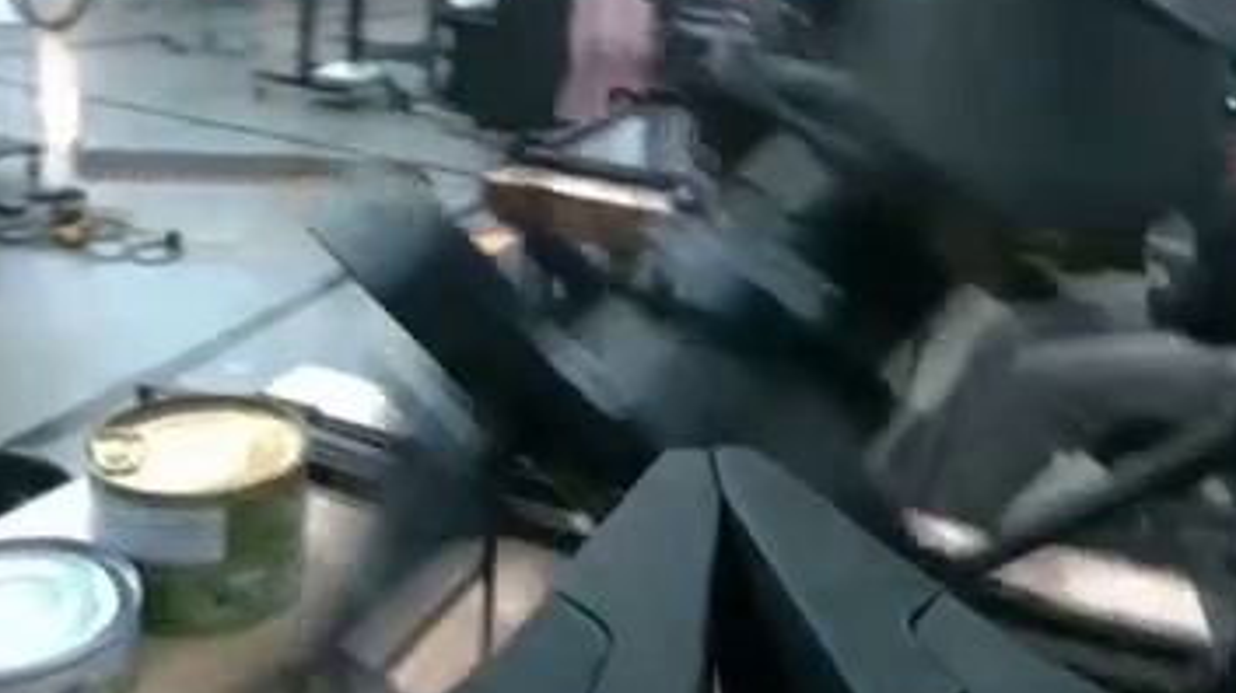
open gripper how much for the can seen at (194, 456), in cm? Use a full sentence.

The real-world width of the can seen at (194, 456) is close to 7.5 cm.

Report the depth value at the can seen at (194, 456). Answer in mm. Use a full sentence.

From where the picture was taken, the can seen at (194, 456) is about 443 mm away.

